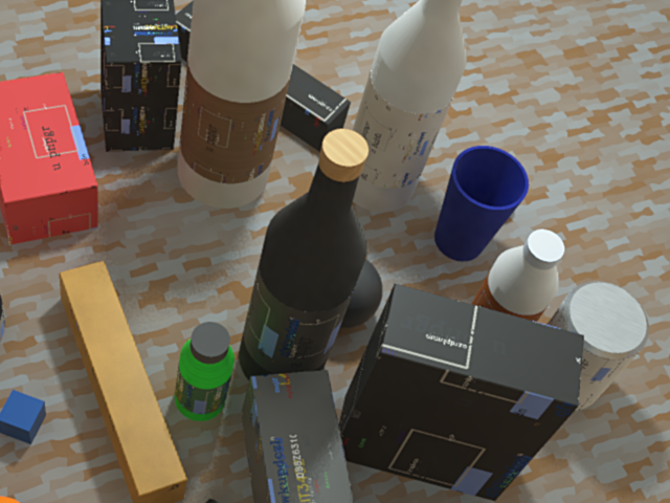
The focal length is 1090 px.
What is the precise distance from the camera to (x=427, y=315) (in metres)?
0.777

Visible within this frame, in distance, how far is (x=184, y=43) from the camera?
43.19 inches

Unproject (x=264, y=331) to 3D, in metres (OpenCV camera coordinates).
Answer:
(-0.056, 0.063, 0.860)

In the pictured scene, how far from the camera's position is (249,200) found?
103.5cm

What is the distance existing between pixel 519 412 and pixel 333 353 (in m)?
0.229

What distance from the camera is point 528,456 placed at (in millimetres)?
838

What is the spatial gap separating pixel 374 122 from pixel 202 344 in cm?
26.5

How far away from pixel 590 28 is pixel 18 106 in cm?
65.0

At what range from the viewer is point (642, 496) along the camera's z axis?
3.110ft

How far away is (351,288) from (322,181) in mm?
118

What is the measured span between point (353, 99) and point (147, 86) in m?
0.246

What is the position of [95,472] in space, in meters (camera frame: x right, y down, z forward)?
(-0.192, 0.177, 0.872)

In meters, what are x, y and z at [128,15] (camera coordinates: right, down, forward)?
(-0.183, -0.209, 0.967)

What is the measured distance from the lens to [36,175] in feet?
3.057

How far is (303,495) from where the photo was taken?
2.674ft

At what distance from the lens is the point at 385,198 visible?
1041 millimetres

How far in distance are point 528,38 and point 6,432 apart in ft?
2.320

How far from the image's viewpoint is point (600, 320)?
0.904 meters
